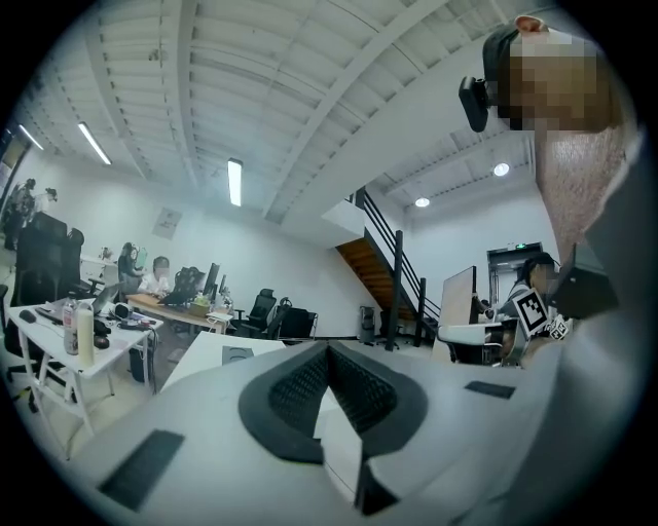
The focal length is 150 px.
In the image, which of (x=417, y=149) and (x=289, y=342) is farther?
(x=289, y=342)

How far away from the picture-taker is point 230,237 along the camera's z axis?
11.190 ft

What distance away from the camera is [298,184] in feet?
9.148

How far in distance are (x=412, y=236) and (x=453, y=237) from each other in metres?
2.000

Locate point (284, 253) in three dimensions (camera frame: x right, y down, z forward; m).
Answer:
(-1.341, -0.266, 4.234)

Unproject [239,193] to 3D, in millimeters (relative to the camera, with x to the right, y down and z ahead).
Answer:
(-1652, -1229, 2385)

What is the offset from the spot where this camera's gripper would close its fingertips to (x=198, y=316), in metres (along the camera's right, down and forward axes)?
(-1.356, 0.497, 1.132)

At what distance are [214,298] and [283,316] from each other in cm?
105.2

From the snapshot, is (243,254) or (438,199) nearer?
(243,254)

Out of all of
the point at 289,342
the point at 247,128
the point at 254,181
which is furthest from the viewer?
the point at 289,342

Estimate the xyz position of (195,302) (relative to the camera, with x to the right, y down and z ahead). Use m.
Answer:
(-1.520, 0.446, 1.379)

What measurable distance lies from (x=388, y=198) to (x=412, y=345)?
6420 mm

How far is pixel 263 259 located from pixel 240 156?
2.472 m

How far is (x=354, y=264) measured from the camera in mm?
5486

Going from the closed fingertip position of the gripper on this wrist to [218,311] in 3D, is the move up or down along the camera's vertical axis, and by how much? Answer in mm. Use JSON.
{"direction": "down", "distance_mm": 603}

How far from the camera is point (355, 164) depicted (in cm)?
178.5

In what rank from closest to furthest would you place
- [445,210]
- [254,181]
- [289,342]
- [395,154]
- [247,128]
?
[395,154]
[247,128]
[254,181]
[289,342]
[445,210]

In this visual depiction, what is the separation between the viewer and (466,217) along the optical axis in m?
5.012

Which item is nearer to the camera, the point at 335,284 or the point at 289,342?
the point at 289,342

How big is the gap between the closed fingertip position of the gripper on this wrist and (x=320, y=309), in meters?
4.762

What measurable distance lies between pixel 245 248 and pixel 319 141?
2996 mm

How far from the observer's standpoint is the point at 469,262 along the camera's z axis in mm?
4705

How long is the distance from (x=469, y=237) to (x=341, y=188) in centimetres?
583.2

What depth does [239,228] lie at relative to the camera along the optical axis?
3.552 metres

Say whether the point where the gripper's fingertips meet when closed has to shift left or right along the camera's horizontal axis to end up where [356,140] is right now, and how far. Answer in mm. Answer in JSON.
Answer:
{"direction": "right", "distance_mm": 291}

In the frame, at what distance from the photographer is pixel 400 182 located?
5.862 metres

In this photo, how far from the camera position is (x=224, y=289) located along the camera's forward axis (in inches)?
117.79
